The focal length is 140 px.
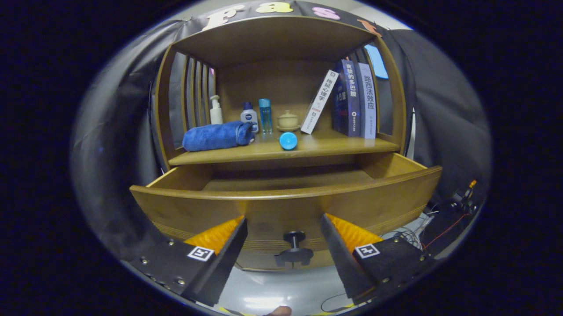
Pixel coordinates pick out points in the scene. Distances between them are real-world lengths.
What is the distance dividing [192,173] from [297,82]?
1.738 feet

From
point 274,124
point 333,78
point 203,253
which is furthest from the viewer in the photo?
point 274,124

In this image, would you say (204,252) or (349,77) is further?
(349,77)

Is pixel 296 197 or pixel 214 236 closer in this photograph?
pixel 214 236

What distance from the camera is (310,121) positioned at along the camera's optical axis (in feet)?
1.316

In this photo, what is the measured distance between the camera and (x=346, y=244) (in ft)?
0.266

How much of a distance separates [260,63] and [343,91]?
37.8cm

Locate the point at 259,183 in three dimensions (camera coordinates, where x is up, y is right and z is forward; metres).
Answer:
(-0.058, -0.066, 0.369)

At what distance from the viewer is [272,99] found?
52.5 cm

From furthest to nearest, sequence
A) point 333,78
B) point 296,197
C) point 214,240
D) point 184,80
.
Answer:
point 333,78 → point 184,80 → point 296,197 → point 214,240

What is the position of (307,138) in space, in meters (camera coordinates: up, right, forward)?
(0.072, 0.058, 0.352)

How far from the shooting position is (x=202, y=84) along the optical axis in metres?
0.381

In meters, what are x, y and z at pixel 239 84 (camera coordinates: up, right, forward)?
(0.377, -0.187, 0.484)

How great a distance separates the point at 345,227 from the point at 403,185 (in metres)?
0.102

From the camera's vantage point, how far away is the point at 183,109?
11.37 inches

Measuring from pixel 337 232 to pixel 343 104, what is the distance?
39.2cm

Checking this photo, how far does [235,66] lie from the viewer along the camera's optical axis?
1.460ft

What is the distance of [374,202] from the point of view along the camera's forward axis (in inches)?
5.31

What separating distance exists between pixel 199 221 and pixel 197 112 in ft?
1.259

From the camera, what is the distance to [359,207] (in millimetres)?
136

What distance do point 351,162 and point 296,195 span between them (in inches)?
15.17

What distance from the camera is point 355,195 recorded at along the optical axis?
13.0 cm
